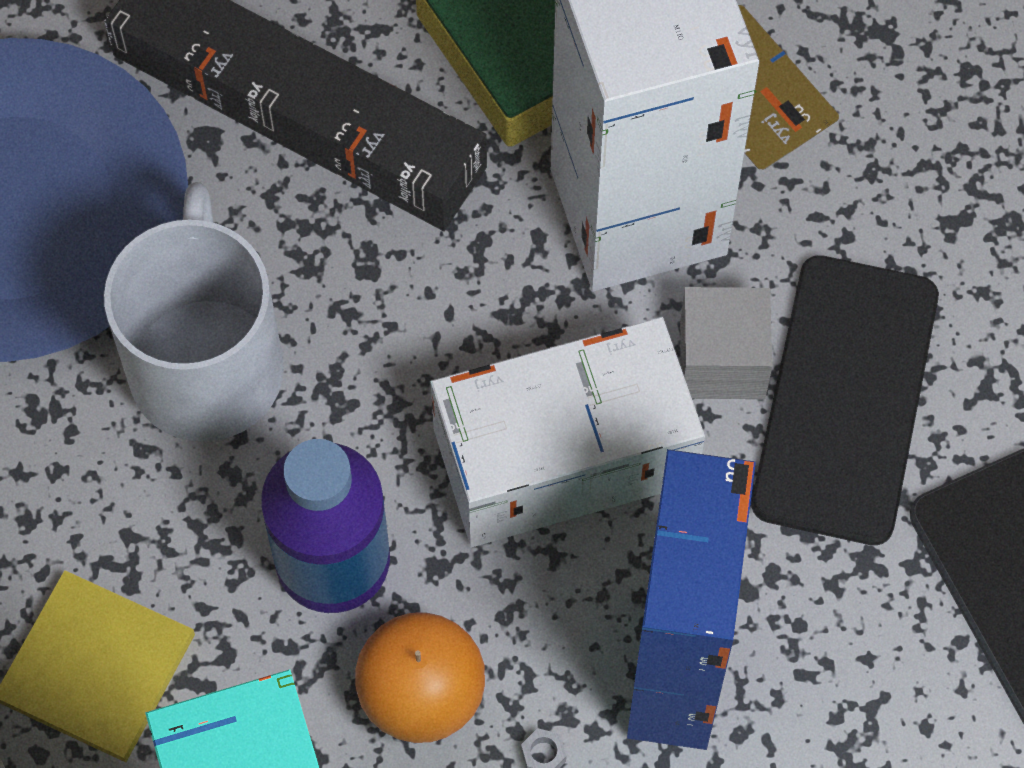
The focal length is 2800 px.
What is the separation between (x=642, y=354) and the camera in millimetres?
1347

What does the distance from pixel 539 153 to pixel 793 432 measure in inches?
8.03

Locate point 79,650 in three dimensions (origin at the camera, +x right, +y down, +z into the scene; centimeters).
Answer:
(-20.8, 12.8, 134.7)

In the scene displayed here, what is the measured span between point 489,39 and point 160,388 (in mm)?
260

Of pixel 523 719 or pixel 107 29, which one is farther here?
pixel 107 29

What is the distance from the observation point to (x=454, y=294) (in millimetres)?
1431

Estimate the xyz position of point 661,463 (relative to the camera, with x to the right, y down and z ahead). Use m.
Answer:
(0.072, 0.038, 1.348)

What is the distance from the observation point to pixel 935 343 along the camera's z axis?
1.42 meters

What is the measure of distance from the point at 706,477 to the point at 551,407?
5.88 inches

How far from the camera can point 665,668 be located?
122.8 centimetres

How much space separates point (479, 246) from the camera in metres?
1.44

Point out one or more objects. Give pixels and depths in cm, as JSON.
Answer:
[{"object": "mug", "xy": [195, 318], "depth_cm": 142.1}, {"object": "tile", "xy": [95, 665], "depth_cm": 134.4}]

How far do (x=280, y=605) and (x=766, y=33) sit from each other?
0.41 metres

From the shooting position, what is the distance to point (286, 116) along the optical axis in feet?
4.68

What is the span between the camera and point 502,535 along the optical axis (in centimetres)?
137.4

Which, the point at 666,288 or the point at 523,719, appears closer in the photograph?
the point at 523,719

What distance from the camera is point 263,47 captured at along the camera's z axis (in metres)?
1.44
